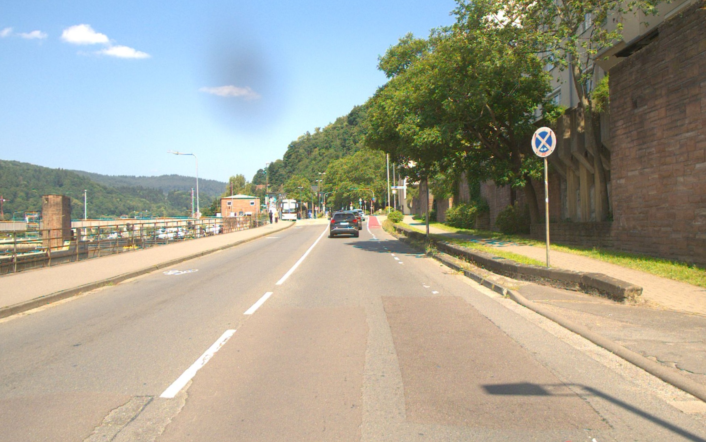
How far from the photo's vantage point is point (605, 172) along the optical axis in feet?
67.7

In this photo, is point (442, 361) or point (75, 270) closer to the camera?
point (442, 361)

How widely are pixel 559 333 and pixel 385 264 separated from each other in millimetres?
11649

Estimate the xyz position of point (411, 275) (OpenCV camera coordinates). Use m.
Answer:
(1.49, 1.31, 16.60)

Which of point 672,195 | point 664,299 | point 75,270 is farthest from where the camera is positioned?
point 75,270

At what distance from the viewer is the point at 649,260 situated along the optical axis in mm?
14715

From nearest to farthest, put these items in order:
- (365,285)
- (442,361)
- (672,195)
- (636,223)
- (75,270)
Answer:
(442,361) < (365,285) < (672,195) < (636,223) < (75,270)

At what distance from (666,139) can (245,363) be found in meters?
12.7

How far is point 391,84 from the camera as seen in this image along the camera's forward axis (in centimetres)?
2719

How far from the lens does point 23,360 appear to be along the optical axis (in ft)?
24.6

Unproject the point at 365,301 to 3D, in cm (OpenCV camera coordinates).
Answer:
(22, 133, 1135)

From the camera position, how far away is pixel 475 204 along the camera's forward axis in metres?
39.2

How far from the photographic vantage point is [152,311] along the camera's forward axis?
10902 mm

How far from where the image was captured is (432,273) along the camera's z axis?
1681 centimetres

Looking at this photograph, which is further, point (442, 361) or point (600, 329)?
point (600, 329)

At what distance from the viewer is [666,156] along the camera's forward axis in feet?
51.1

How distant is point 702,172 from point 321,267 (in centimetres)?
1030

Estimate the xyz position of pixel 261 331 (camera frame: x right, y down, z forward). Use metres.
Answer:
(-1.18, 1.37, 8.52)

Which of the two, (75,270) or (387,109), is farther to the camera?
(387,109)

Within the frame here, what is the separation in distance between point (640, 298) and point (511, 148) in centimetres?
1804

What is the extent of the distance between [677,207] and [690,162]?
45.4 inches

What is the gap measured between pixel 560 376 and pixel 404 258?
1580cm

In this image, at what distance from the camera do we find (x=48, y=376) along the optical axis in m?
6.57
